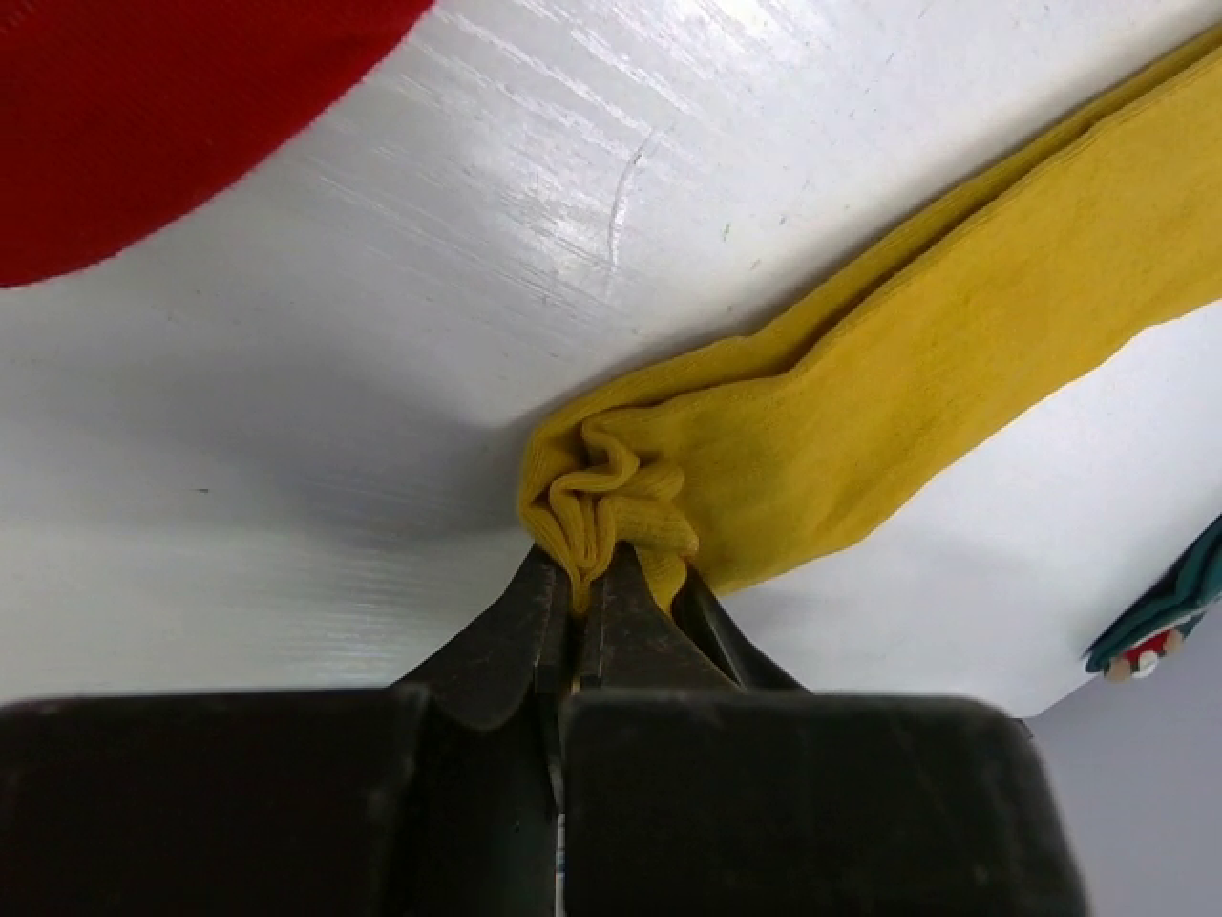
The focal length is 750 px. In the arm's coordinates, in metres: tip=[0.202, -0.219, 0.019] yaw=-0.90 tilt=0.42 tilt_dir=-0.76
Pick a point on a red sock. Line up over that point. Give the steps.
Red sock: at (138, 104)
Spot straight below the gripper: (566, 510)
Offset right in the image ≈ -0.041 m
Offset up in the image ≈ 0.095 m
Image right, in the arm's axes = (cos(yaw), sin(yaw)) = (cos(-0.90), sin(-0.90)) = (0.622, -0.783)
Image up, in the arm's axes = (-sin(yaw), cos(yaw)) = (0.783, 0.622)
Move = offset right · image right + offset up · image up = -0.041 · (0.622, -0.783) + 0.095 · (0.783, 0.622) = (0.049, 0.091) m
Target = tip + move = (0.202, -0.219) + (0.049, 0.091) = (0.251, -0.128) m
Length of the move = √(0.049² + 0.091²) = 0.103 m
Lined up already (within 0.02 m)? 0.103 ≥ 0.02, so no
